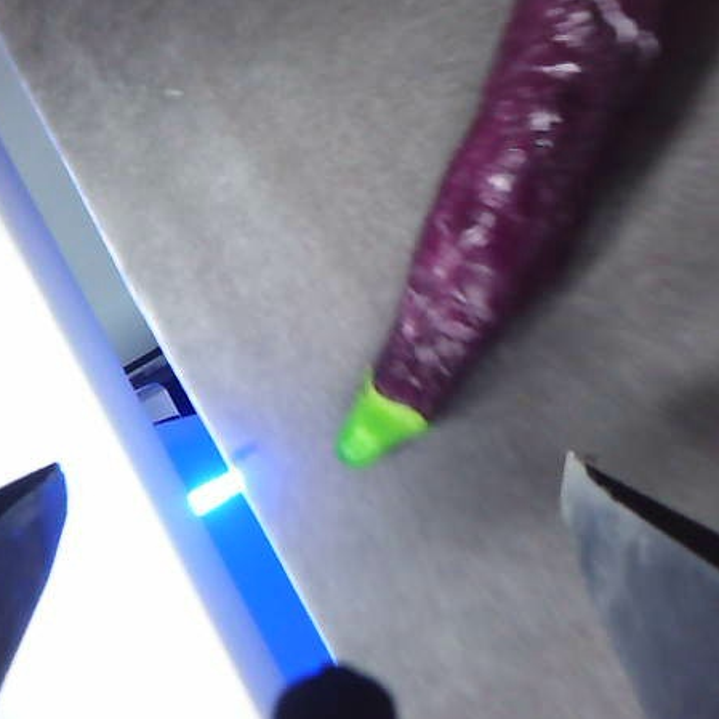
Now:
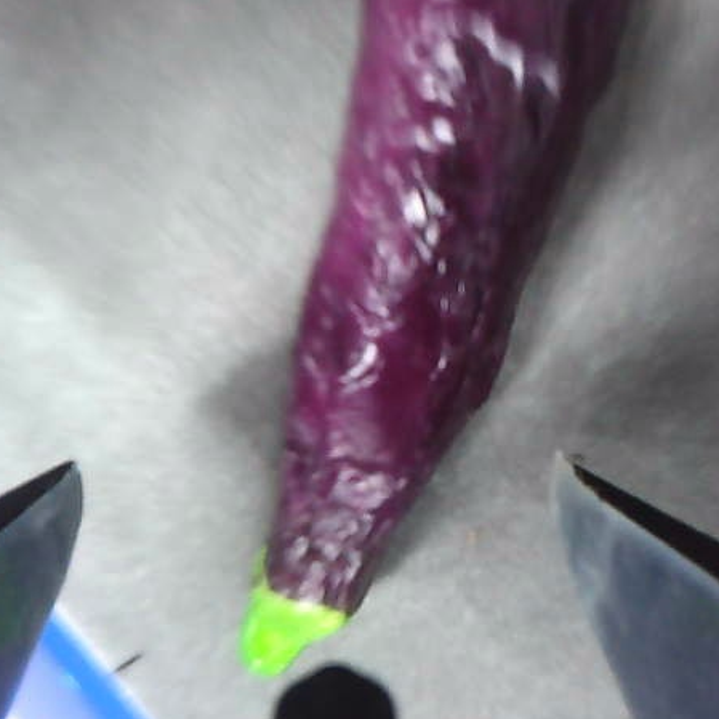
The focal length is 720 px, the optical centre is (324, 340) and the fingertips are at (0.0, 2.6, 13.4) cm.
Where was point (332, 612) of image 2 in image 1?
[418, 415]
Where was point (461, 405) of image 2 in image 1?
[541, 275]
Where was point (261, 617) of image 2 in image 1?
[361, 416]
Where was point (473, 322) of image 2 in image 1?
[563, 212]
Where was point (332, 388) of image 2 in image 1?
[453, 243]
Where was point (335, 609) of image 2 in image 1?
[420, 413]
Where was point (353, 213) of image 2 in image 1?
[492, 120]
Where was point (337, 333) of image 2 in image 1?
[465, 204]
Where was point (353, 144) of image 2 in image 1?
[501, 68]
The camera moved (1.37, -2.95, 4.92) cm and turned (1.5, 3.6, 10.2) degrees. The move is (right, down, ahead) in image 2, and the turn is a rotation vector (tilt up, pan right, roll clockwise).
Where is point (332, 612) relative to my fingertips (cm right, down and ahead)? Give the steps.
Match in image 1: (418, 415)
Lens distortion: small
Corrected for the turn = (418, 415) rotated by (-1.5, -3.6, -10.2) degrees = (386, 420)
Shift in y = 420 - 612 = -192 px
Pixels from centre = 420 - 340 = 80 px
Depth = (focal length · move down - pixels from centre · move ahead) / shift = (720 · (-2.95) - 80 · 4.92) / (-192) = (-2124 - 393.6) / (-192) = -2517.6 / (-192) = 13.1 cm
Right of the camera = (x - centre x) · depth / focal length = (332 - 324) · 13.1 / 720 = 0.1 cm
Down from the camera = (y - centre y) · depth / focal length = (612 - 340) · 13.1 / 720 = 4.9 cm
From the fingertips = (right, down, depth) - fingertips = (0.1, 4.9, 13.1) - (0.0, 2.6, 13.4) = (0.1, 2.3, -0.3) cm
Between the fingers? no
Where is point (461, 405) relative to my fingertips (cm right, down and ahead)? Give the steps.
Match in image 1: (541, 275)
Lens distortion: small
Corrected for the turn = (541, 275) rotated by (-1.5, -3.6, -10.2) degrees = (479, 262)
Shift in y = 262 - 405 = -143 px
Pixels from centre = 262 - 340 = -78 px
Depth = (focal length · move down - pixels from centre · move ahead) / shift = (720 · (-2.95) - (-78) · 4.92) / (-143) = (-2124 - (-383.76)) / (-143) = -1740.24 / (-143) = 12.2 cm
Right of the camera = (x - centre x) · depth / focal length = (461 - 324) · 12.2 / 720 = 2.3 cm
Down from the camera = (y - centre y) · depth / focal length = (405 - 340) · 12.2 / 720 = 1.1 cm
From the fingertips = (right, down, depth) - fingertips = (2.3, 1.1, 12.2) - (0.0, 2.6, 13.4) = (2.3, -1.5, -1.2) cm
Between the fingers? no
